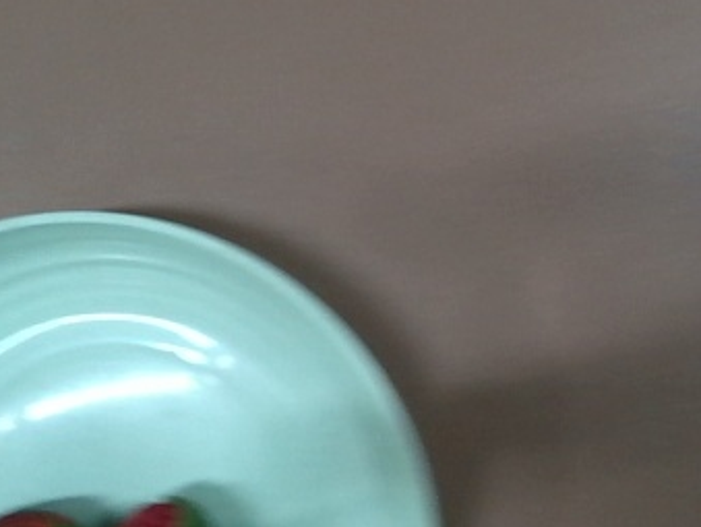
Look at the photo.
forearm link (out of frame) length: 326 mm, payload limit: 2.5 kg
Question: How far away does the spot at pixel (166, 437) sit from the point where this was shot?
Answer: approximately 249 mm

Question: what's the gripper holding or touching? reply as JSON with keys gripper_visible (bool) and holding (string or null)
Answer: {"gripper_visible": false, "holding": null}

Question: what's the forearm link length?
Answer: 326 mm

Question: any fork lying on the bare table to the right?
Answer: no

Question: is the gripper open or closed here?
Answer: can't tell, gripper isn't in view

